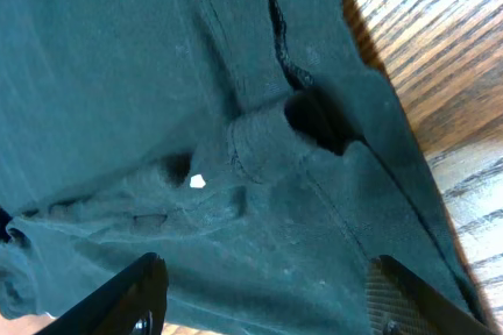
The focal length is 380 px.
Operator: Find the gripper displacement, left-right and up-down in the camera view, that aligns it with the grey garment at x=130, y=59. (Unit: centimeters) Positive means left and up.
Robot: (+5.5, +3.6)
Operator: Along the gripper's pointing direction, how far is the fingertip plane from the grey garment at x=130, y=59 in centimeters?
Robot: 8.0
